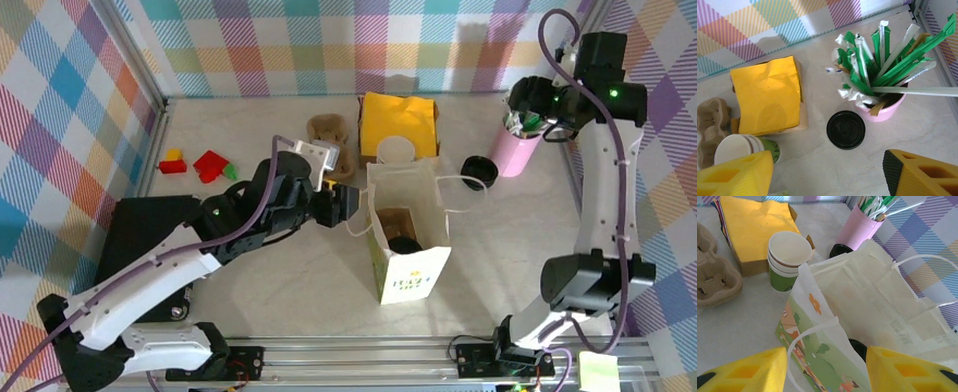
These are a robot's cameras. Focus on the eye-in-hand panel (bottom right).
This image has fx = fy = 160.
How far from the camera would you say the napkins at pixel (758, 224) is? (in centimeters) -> It's 45.1 centimeters away.
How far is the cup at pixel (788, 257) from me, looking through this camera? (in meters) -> Around 0.313 meters.
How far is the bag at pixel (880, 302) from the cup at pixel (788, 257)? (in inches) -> Estimated: 7.5 inches.
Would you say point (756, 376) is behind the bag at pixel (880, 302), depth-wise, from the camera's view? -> No.
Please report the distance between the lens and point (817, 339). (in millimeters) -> About 210 millimeters.
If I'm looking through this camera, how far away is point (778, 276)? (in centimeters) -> About 34.5 centimeters from the camera.
